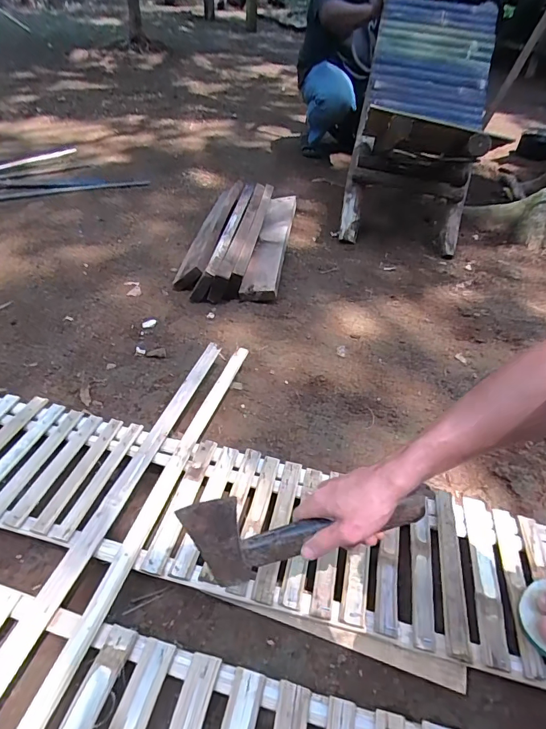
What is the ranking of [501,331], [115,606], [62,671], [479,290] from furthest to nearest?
[479,290] → [501,331] → [115,606] → [62,671]

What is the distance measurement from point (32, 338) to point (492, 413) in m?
0.969

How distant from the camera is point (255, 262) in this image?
121.5 centimetres

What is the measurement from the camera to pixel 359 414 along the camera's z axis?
31.93 inches

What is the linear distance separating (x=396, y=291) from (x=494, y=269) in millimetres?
396

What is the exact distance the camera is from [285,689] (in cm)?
45.0

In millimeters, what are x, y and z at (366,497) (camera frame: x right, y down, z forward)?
(97, 137, 424)

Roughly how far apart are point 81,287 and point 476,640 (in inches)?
45.45

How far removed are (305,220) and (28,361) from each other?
1110 mm

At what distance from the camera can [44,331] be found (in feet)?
3.236

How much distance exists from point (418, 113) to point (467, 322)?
80.0 centimetres

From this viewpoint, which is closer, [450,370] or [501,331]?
[450,370]

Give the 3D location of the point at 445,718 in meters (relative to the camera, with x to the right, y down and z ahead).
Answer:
(0.193, 0.394, 0.457)

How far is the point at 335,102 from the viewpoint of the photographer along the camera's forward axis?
5.887ft

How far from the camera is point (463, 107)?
4.457 feet

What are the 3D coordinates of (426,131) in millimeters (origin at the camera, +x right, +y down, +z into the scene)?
(422, -640, 1125)

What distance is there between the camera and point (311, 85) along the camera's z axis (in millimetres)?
1737

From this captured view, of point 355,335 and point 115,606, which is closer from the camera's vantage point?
point 115,606

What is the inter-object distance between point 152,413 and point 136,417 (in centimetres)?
3.0

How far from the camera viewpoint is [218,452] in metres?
0.682

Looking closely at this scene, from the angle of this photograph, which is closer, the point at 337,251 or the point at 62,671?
the point at 62,671

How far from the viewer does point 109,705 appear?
0.429 metres

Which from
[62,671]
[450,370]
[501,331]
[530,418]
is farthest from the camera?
[501,331]
